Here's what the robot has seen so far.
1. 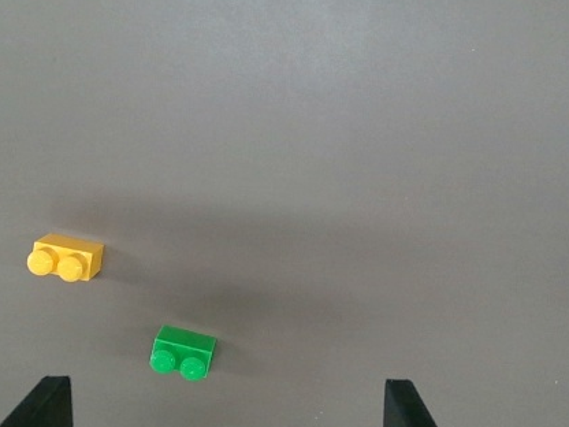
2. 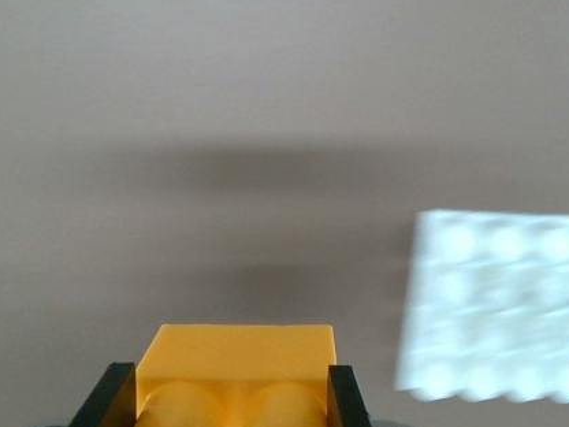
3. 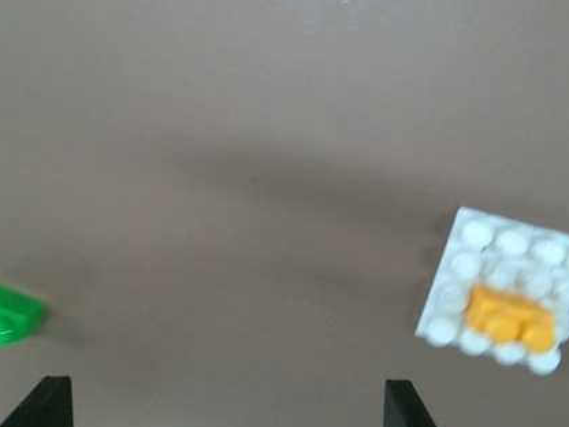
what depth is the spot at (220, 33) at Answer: 45.5 centimetres
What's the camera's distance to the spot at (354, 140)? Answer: 47.3 centimetres
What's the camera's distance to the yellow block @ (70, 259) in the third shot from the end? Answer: 53.2 centimetres
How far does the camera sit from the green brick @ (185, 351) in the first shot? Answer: 56.3 centimetres
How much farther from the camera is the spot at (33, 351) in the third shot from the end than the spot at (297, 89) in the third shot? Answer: 14.2 centimetres
